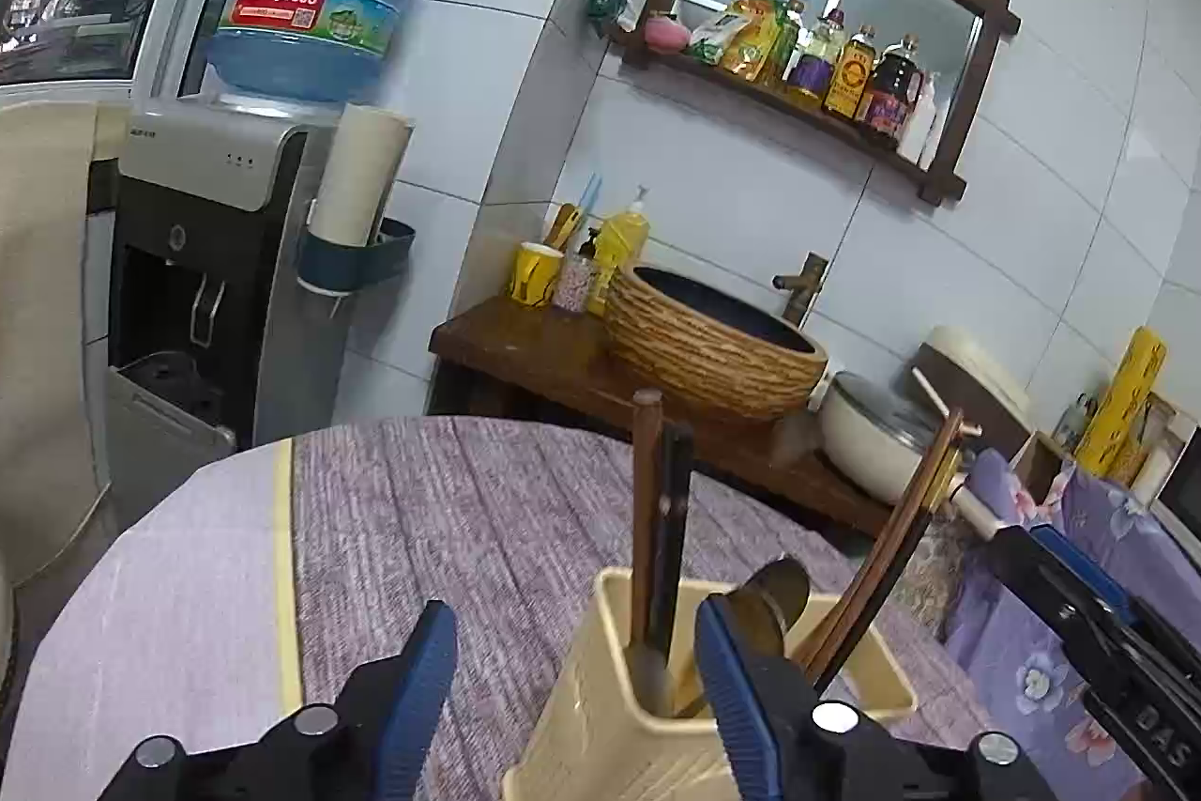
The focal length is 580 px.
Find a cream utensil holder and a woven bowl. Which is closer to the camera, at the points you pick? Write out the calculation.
Cream utensil holder: pixel (612, 785), depth ≈ 18.3 cm
Woven bowl: pixel (706, 345), depth ≈ 76.7 cm
Compare the depths: 18.3 < 76.7
Closer: cream utensil holder
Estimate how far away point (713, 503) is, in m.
0.625
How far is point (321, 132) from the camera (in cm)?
54.5
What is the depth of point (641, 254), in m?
1.131
